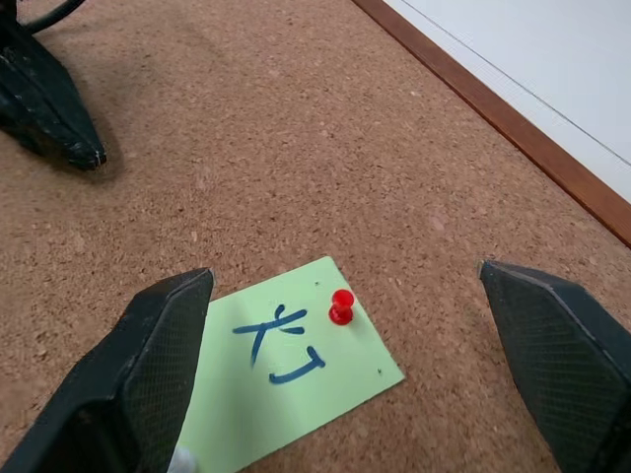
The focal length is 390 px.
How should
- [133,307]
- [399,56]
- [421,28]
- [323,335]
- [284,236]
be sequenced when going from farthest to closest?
1. [421,28]
2. [399,56]
3. [284,236]
4. [323,335]
5. [133,307]

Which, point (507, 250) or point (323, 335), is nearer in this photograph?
point (323, 335)

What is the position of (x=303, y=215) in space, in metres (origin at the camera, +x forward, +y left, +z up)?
(0.151, 0.003, 0.009)

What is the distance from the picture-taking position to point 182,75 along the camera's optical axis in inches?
7.86

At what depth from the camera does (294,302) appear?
0.130 meters

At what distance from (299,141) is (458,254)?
8.4 centimetres

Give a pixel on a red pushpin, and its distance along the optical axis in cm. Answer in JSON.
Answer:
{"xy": [342, 306], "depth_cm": 11.9}

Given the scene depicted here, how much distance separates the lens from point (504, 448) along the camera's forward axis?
108 mm

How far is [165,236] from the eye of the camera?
0.142m

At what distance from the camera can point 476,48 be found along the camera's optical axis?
10.56 inches

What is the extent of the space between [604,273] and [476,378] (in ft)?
0.229

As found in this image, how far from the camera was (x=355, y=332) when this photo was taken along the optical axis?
12.5 cm

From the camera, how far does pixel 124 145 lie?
168 mm

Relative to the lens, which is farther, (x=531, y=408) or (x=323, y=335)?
(x=323, y=335)

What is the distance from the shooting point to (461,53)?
263 mm

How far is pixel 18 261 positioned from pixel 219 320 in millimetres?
75

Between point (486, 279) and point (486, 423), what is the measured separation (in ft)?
0.146

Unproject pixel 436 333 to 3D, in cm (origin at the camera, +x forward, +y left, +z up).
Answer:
(12.7, -4.1, -3.1)
